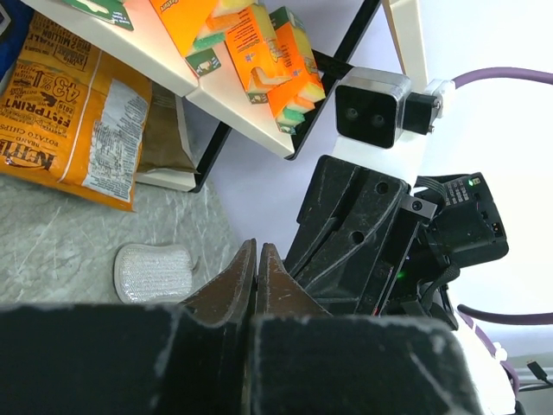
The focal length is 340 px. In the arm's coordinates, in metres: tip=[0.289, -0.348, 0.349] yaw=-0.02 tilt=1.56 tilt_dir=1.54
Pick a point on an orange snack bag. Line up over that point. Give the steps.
Orange snack bag: at (73, 104)
Spot straight below the gripper: left of the image
Offset right in the image ≈ -0.025 m, ignoring height (the point only appears right of the landing spot because of the viewpoint)
Offset up in the image ≈ 0.253 m
Image right, in the arm's axes = (cos(yaw), sin(yaw)) = (cos(-0.02), sin(-0.02)) = (1.000, -0.020)
Image up, in the arm's axes = (-sin(yaw), cos(yaw)) = (0.020, 1.000)
Move = offset right × image right + offset up × image up = -0.025 × (1.000, -0.020) + 0.253 × (0.020, 1.000) = (-0.020, 0.254) m
New position = tip + move = (0.289, -0.348) + (-0.020, 0.254) = (0.269, -0.094) m
Length of the move = √((-0.020)² + 0.254²) = 0.255 m
Lined up to begin with (within 0.02 m)? 0.255 ≥ 0.02, so no
